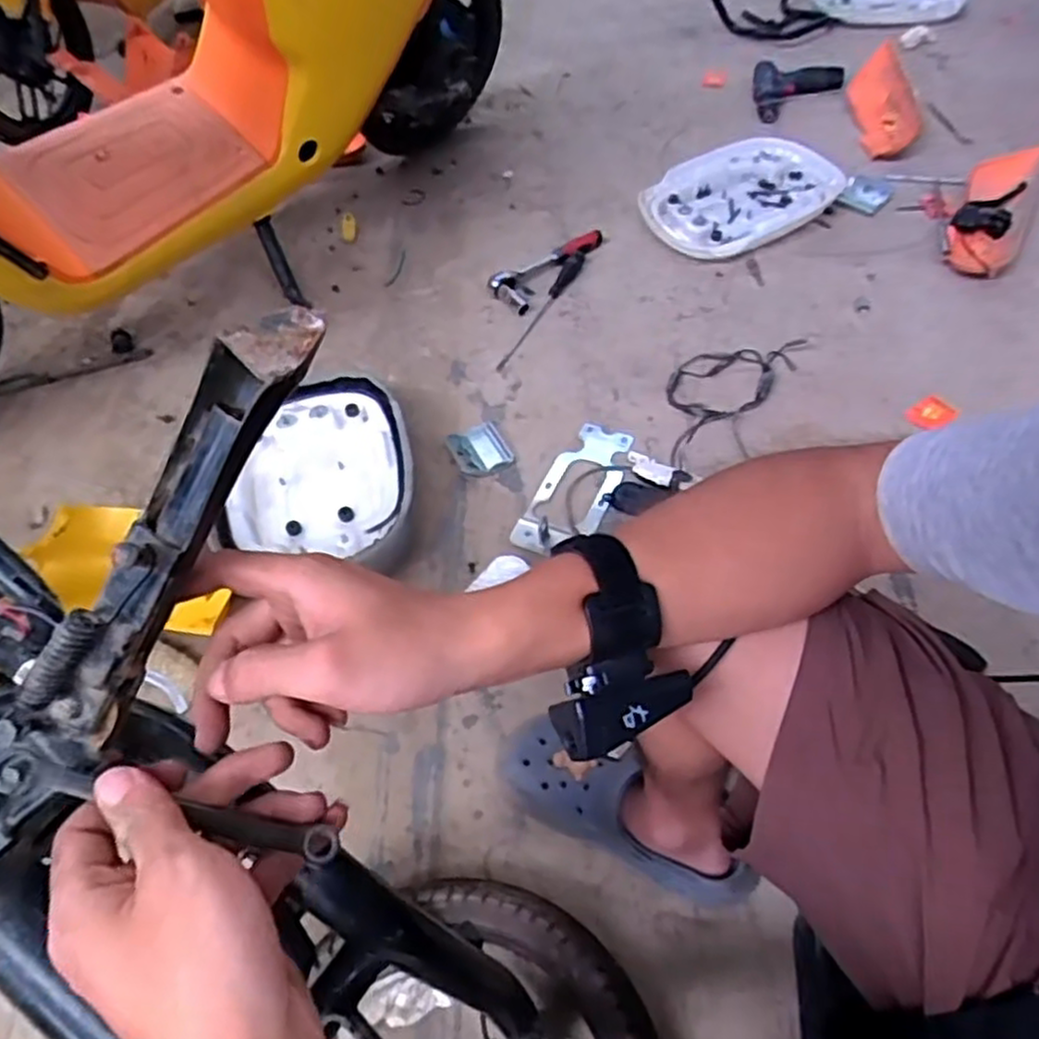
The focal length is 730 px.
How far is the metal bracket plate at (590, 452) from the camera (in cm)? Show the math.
Endpoints: (614, 432), (540, 554)
Real span ≈ 20.3 cm
Apparent span = √((614 - 540)² + (554 - 432)²) = 143 px
Distance from the camera = focal length · real span / apparent span = 730 · 20.3 / 143 = 103.6 cm
